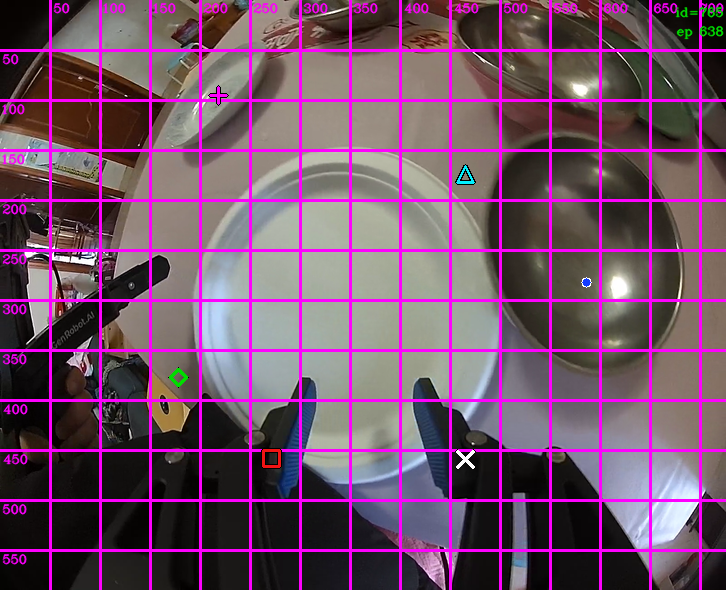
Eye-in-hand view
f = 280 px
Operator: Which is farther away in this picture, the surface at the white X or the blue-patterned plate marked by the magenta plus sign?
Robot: blue-patterned plate marked by the magenta plus sign
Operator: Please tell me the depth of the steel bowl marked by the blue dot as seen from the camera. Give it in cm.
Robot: 11.8
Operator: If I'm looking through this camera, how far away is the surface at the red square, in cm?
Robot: 6.8
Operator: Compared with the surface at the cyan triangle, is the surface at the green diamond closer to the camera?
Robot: Nope
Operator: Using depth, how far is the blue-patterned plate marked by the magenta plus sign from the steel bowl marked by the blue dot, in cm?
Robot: 45.3
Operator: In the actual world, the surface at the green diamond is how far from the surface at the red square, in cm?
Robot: 25.8
